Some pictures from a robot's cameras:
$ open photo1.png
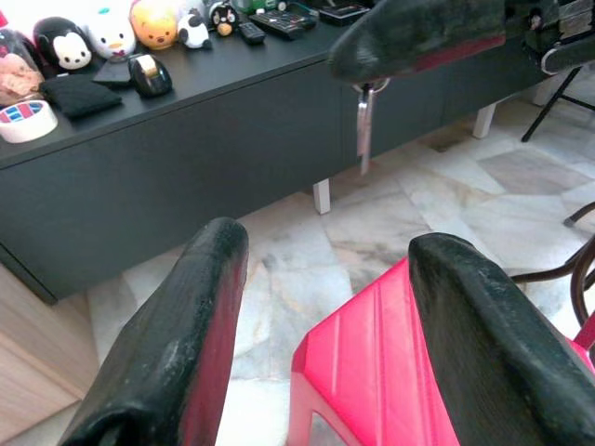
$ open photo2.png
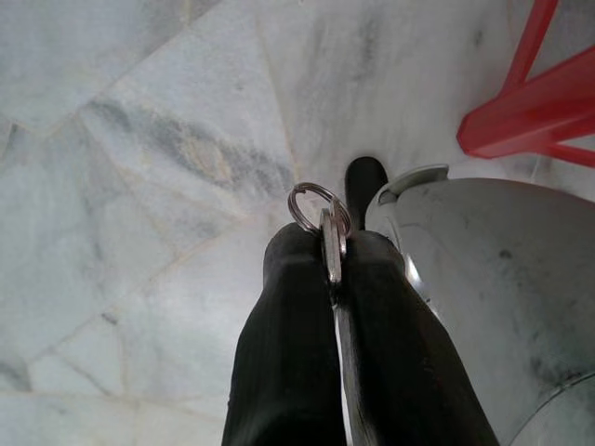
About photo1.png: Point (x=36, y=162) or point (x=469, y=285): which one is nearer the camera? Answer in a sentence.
Pretty sure it's point (x=469, y=285).
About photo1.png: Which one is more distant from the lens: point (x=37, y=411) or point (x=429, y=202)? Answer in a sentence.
Point (x=429, y=202), it's more distant.
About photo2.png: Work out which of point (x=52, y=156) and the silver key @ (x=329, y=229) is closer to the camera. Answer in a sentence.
I'd say the silver key @ (x=329, y=229).
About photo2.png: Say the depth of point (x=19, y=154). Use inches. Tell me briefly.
26.8 inches.
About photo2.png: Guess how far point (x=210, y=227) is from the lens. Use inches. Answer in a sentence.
It's about 25.8 inches away.
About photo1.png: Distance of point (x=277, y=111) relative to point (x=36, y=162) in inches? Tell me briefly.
Close to 18.3 inches.
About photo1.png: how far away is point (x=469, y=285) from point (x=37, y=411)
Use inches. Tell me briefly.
approx 37.4 inches
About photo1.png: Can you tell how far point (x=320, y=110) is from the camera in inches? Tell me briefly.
Somewhere near 35.1 inches.
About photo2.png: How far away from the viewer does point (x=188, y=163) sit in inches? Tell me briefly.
Approximately 25.5 inches.
